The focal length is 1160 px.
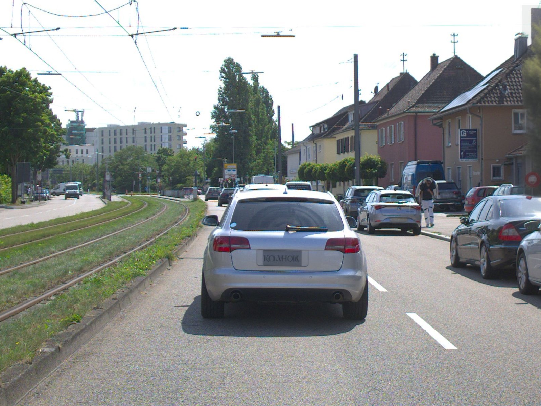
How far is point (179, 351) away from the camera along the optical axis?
10.5m

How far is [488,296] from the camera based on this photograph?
1608 centimetres

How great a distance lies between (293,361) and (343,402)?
180 centimetres

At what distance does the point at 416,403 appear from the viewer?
809cm

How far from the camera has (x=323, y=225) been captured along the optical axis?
11.9 metres

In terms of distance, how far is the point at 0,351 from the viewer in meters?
9.38

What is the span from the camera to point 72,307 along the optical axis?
1270cm

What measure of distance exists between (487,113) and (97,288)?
4903cm

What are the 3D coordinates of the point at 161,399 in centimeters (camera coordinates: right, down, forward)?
(-77, 137, 818)

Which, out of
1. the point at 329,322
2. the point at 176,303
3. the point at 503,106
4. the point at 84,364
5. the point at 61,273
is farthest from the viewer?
the point at 503,106

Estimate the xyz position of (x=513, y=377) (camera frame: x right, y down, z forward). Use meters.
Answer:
(1.95, 1.39, 9.27)

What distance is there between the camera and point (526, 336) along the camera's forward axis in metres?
11.9

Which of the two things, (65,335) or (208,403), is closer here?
(208,403)

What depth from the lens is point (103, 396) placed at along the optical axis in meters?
8.29

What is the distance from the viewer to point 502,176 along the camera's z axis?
6161 cm

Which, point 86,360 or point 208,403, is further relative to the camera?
point 86,360

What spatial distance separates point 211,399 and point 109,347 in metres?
2.91

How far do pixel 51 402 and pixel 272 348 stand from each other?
319 cm

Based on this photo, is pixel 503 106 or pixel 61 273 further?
pixel 503 106

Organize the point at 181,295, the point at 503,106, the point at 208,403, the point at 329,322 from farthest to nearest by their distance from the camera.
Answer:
the point at 503,106 → the point at 181,295 → the point at 329,322 → the point at 208,403

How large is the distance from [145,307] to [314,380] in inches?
214

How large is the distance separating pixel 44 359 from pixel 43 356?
0.08 m

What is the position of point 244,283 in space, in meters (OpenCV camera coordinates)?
(-0.26, 0.81, 11.72)
